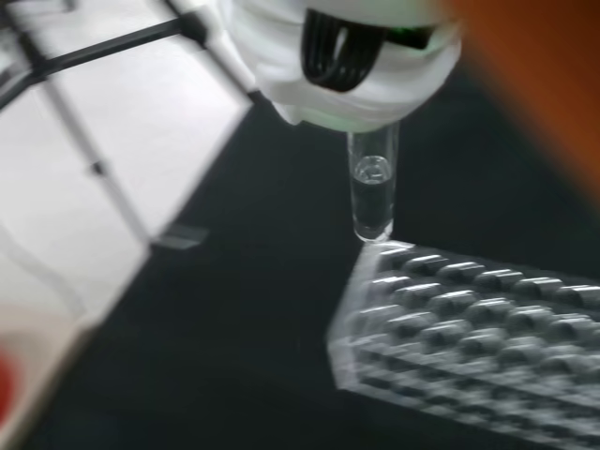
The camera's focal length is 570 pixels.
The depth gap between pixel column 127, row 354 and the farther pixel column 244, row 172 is 13.1 cm.
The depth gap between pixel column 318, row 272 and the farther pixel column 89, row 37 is 223.6 cm.
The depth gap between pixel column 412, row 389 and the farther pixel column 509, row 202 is 11.1 cm.
